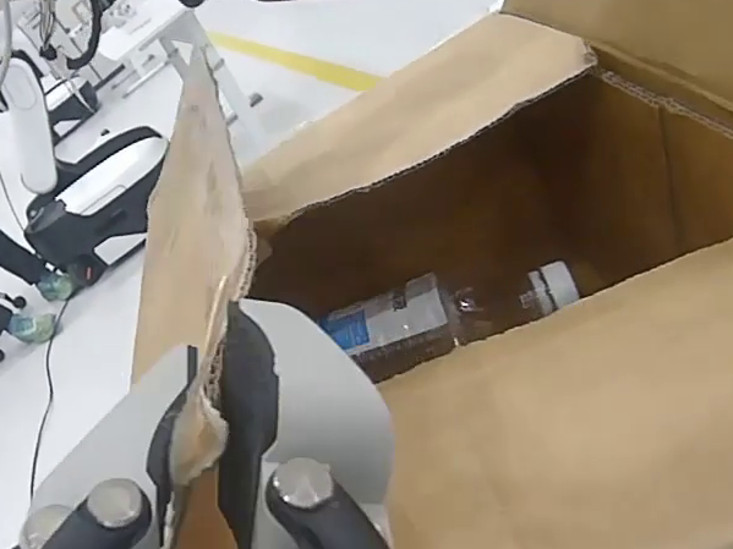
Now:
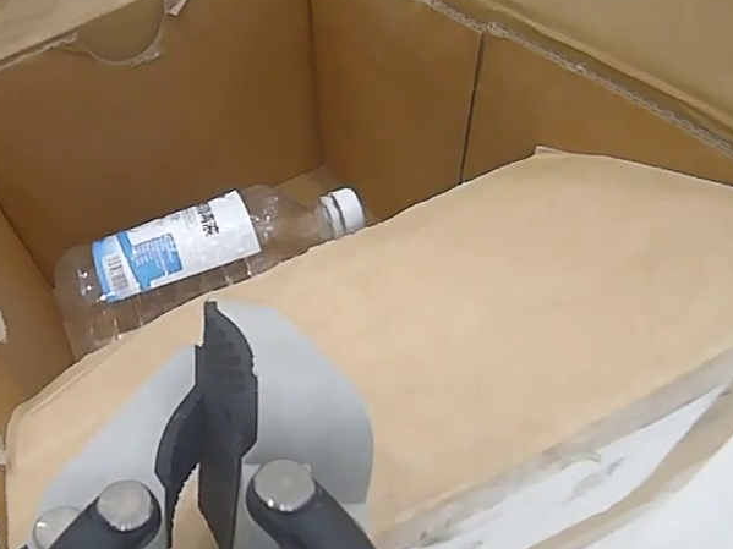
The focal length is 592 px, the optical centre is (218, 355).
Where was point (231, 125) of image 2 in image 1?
[451, 167]
